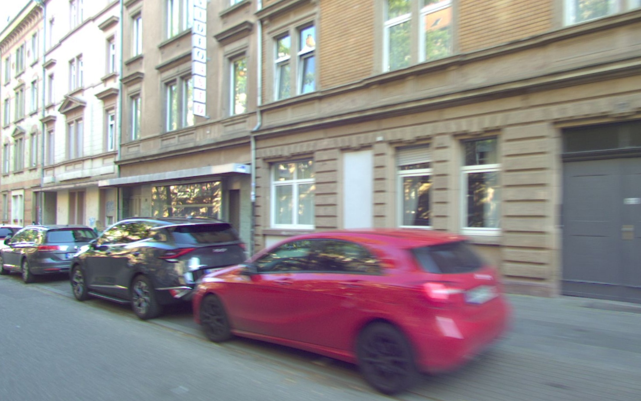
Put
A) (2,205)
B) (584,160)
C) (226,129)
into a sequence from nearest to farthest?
1. (584,160)
2. (226,129)
3. (2,205)

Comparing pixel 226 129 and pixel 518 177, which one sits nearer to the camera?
pixel 518 177

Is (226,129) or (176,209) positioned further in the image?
(176,209)

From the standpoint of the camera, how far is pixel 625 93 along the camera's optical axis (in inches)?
280

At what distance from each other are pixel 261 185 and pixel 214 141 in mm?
3104

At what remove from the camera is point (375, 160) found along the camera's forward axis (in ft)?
34.1

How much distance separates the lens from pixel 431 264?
3759 mm

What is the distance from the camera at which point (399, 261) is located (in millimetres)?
3928

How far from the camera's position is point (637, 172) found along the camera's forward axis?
7201 millimetres

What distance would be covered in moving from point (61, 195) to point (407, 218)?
74.2 feet

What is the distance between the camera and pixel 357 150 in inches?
429

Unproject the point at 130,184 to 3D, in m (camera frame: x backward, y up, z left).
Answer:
(-17.48, 0.61, 7.61)

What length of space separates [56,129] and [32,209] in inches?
246

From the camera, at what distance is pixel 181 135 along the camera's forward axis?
16613 mm

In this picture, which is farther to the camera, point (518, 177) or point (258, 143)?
point (258, 143)

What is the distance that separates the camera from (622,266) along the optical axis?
7.27 m

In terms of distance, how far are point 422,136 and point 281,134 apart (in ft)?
14.9

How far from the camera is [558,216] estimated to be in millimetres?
7803

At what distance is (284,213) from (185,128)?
6117 mm

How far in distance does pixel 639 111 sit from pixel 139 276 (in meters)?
8.60

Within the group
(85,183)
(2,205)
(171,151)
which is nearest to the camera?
(171,151)

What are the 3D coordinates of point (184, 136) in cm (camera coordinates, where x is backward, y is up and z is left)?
(-1644, 235, 511)

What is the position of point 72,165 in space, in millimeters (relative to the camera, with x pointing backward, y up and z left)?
(-23882, 1839, 13486)
